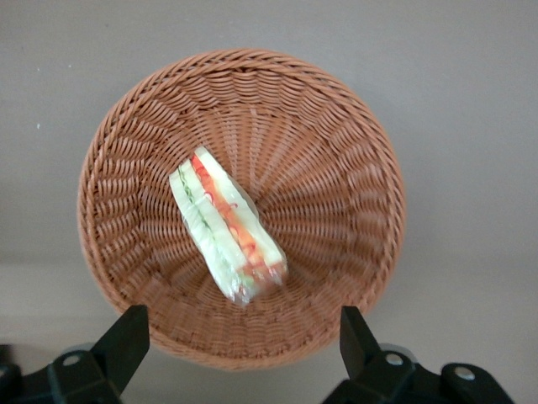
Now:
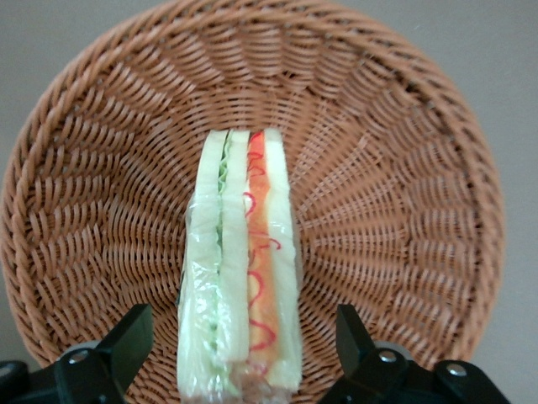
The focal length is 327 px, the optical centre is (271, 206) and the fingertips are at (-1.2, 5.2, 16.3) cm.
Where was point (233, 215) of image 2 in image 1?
[205, 208]
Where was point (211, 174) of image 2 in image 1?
[183, 197]
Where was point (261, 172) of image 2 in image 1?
[206, 175]
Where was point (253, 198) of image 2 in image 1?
[209, 192]
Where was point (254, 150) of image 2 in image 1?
[197, 167]
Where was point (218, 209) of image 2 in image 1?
[196, 211]
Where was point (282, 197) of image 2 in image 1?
[222, 180]
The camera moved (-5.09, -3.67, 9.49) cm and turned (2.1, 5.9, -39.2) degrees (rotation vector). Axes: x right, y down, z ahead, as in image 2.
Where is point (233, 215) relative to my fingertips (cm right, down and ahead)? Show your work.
Same point in image 1: (205, 208)
Lens distortion: small
Without the rotation = (205, 208) rotated by (-2.1, -5.9, 39.2) degrees = (182, 165)
Shift in x = 182 - 233 = -51 px
Pixels from centre = 182 - 271 = -89 px
Depth = (focal length * move right - pixels from centre * move ahead) / shift = (327 * (-5.09) - (-89) * 9.49) / (-51) = (-1664.43 - (-844.61)) / (-51) = -819.82 / (-51) = 16.1 cm
Right of the camera = (x - centre x) * depth / focal length = (233 - 271) * 16.1 / 327 = -1.9 cm
Down from the camera = (y - centre y) * depth / focal length = (215 - 206) * 16.1 / 327 = 0.4 cm
From the fingertips = (right, down, depth) - fingertips = (-1.9, 0.4, 16.1) - (-1.2, 5.2, 16.3) = (-0.7, -4.8, -0.2) cm
Between the fingers? no
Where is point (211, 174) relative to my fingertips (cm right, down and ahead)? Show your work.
Same point in image 1: (183, 197)
Lens distortion: small
Without the rotation = (183, 197) rotated by (-2.1, -5.9, 39.2) degrees = (171, 142)
Shift in x = 171 - 211 = -40 px
Pixels from centre = 171 - 271 = -100 px
Depth = (focal length * move right - pixels from centre * move ahead) / shift = (327 * (-5.09) - (-100) * 9.49) / (-40) = (-1664.43 - (-949)) / (-40) = -715.43 / (-40) = 17.9 cm
Right of the camera = (x - centre x) * depth / focal length = (211 - 271) * 17.9 / 327 = -3.3 cm
Down from the camera = (y - centre y) * depth / focal length = (174 - 206) * 17.9 / 327 = -1.8 cm
From the fingertips = (right, down, depth) - fingertips = (-3.3, -1.8, 17.9) - (-1.2, 5.2, 16.3) = (-2.1, -7.0, 1.6) cm
Between the fingers? no
